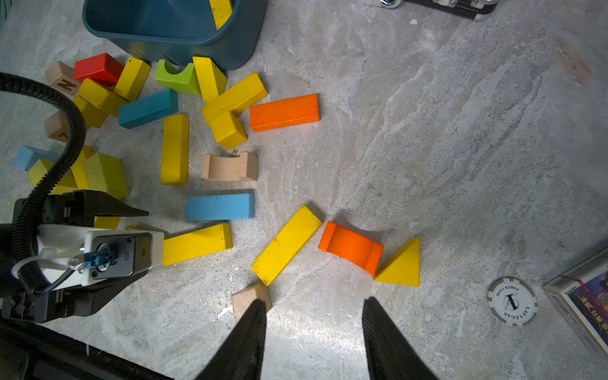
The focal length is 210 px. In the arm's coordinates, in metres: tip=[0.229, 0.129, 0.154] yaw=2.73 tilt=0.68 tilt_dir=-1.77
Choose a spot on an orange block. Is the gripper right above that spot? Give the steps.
Orange block: pixel (343, 242)
Spot straight below the gripper: (331, 264)
Offset right in the picture ~ 0.014 m
Offset up in the picture ~ 0.025 m
Picture right, in the arm's axes = (cos(yaw), sin(yaw)) = (cos(2.73), sin(2.73)) = (-0.916, 0.400)
Picture up, in the arm's axes = (-sin(yaw), cos(yaw)) = (-0.400, -0.916)
Move = offset right * picture right + offset up * picture up = 0.014 * (-0.916, 0.400) + 0.025 * (-0.400, -0.916) = (-0.023, -0.017) m
New position = tip + move = (0.229, 0.129) + (-0.023, -0.017) = (0.206, 0.112) m
Distance to move = sqrt((-0.023)**2 + (-0.017)**2) = 0.029 m
Lined up (within 0.02 m)? 0.029 >= 0.02, so no
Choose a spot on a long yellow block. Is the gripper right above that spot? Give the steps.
Long yellow block: pixel (302, 224)
Spot straight below the gripper: (331, 264)
Offset right in the picture ~ -0.031 m
Offset up in the picture ~ 0.041 m
Picture right, in the arm's axes = (cos(yaw), sin(yaw)) = (cos(2.73), sin(2.73)) = (-0.916, 0.400)
Picture up, in the arm's axes = (-sin(yaw), cos(yaw)) = (-0.400, -0.916)
Move = offset right * picture right + offset up * picture up = -0.031 * (-0.916, 0.400) + 0.041 * (-0.400, -0.916) = (0.012, -0.050) m
New position = tip + move = (0.229, 0.129) + (0.012, -0.050) = (0.241, 0.079) m
Distance to move = sqrt(0.012**2 + (-0.050)**2) = 0.051 m
Lined up (within 0.02 m)? 0.051 >= 0.02, so no
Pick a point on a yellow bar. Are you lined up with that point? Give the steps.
Yellow bar: pixel (176, 131)
Spot straight below the gripper: (331, 264)
Offset right in the picture ~ -0.211 m
Offset up in the picture ~ 0.161 m
Picture right, in the arm's axes = (cos(yaw), sin(yaw)) = (cos(2.73), sin(2.73)) = (-0.916, 0.400)
Picture up, in the arm's axes = (-sin(yaw), cos(yaw)) = (-0.400, -0.916)
Move = offset right * picture right + offset up * picture up = -0.211 * (-0.916, 0.400) + 0.161 * (-0.400, -0.916) = (0.129, -0.232) m
New position = tip + move = (0.229, 0.129) + (0.129, -0.232) = (0.358, -0.103) m
Distance to move = sqrt(0.129**2 + (-0.232)**2) = 0.265 m
Lined up (within 0.02 m)? 0.265 >= 0.02, so no
